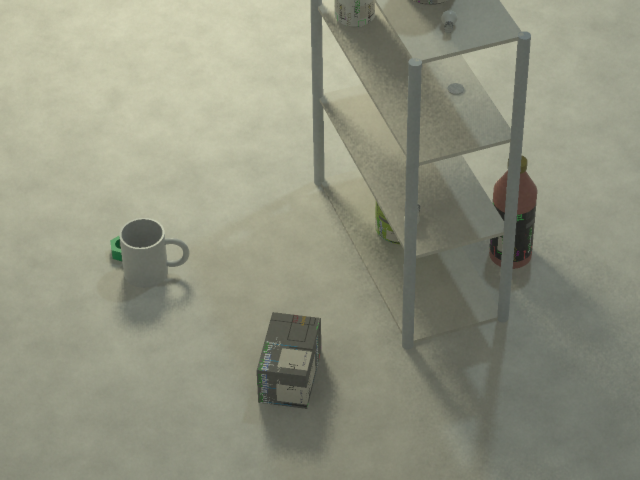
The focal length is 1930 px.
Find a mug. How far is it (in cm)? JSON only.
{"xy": [147, 252], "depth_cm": 298.1}
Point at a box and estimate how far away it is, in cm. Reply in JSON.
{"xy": [289, 360], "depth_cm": 282.2}
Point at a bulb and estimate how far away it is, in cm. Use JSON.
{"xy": [449, 20], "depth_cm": 258.9}
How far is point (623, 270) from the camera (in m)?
3.047
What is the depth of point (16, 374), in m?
2.906
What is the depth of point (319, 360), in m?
2.918
